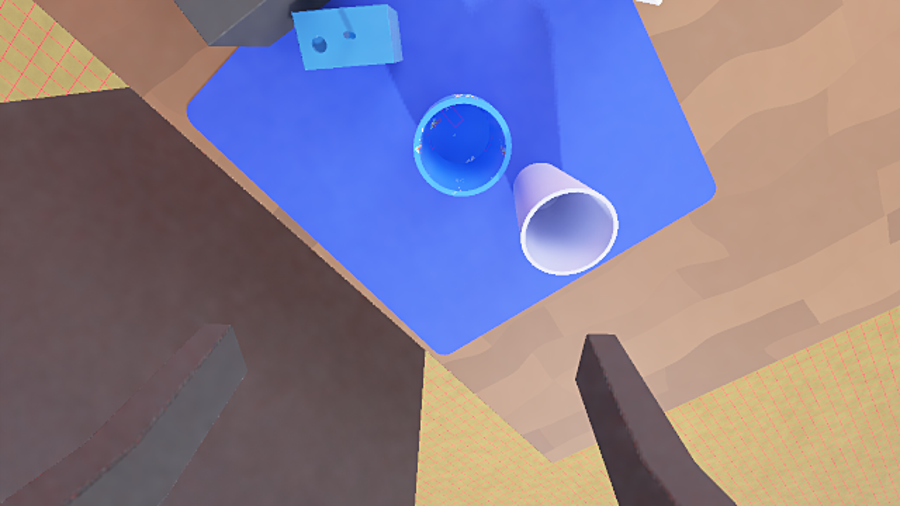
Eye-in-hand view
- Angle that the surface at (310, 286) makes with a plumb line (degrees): 0 degrees
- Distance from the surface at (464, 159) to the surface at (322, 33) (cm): 15.6 centimeters
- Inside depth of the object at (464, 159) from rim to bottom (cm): 6.3 centimeters
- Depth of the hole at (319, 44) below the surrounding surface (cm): 0.5 centimeters
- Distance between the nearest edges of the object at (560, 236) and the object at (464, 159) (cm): 2.6 centimeters
